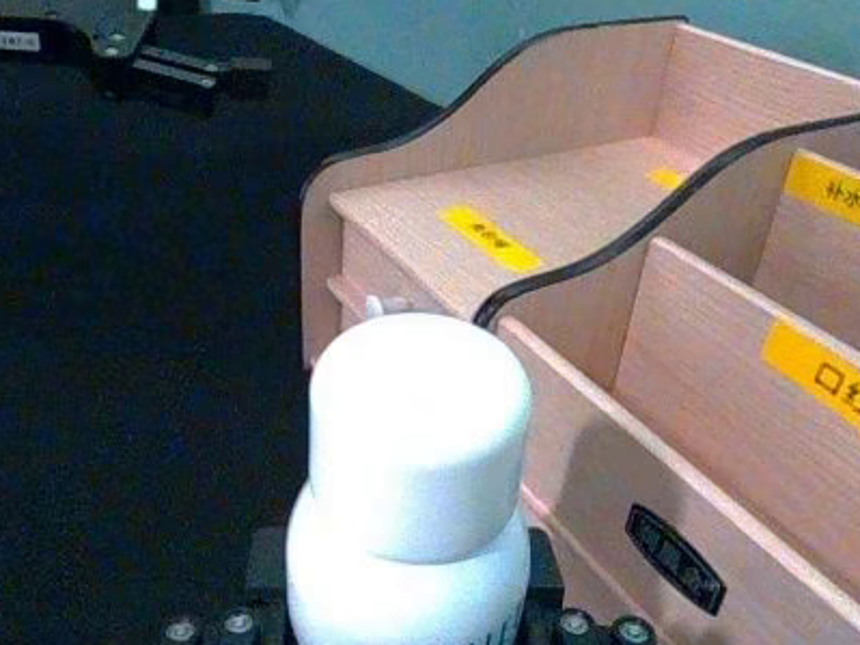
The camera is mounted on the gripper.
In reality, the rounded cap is 3.1 cm wide.
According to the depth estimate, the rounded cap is 12.2 cm from the camera.
